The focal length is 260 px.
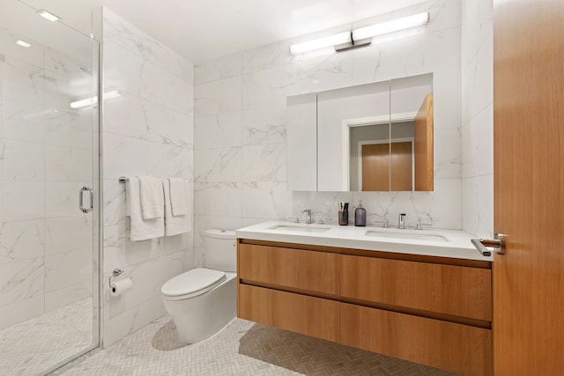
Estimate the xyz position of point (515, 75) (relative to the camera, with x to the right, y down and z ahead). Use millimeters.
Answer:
(583, -281, 642)

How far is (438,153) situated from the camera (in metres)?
1.73

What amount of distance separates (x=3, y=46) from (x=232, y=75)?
1.51 m

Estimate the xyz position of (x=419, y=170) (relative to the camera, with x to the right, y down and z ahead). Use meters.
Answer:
(0.93, -0.12, 1.74)

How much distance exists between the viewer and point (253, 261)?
170 cm

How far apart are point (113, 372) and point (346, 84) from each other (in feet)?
8.14

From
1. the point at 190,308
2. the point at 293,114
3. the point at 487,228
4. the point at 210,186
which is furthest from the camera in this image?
the point at 210,186

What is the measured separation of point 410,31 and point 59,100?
2350mm

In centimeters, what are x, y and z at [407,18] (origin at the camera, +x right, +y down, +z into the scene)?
(86, -116, 175)

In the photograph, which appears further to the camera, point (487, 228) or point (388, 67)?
point (388, 67)

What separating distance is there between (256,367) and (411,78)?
2.13 metres

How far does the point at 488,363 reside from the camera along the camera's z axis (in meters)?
1.15

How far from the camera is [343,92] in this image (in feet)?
6.39

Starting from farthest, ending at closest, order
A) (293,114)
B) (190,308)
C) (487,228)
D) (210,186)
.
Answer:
(210,186) → (293,114) → (190,308) → (487,228)

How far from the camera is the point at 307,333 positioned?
155 cm

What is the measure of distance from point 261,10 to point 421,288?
2.05 m

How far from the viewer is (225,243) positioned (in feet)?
7.34

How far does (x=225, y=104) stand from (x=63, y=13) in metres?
1.23

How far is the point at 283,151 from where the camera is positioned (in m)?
2.22

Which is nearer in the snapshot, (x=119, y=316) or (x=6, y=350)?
(x=6, y=350)

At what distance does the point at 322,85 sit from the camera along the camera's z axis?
6.84ft

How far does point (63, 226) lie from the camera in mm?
1622

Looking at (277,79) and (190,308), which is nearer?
(190,308)
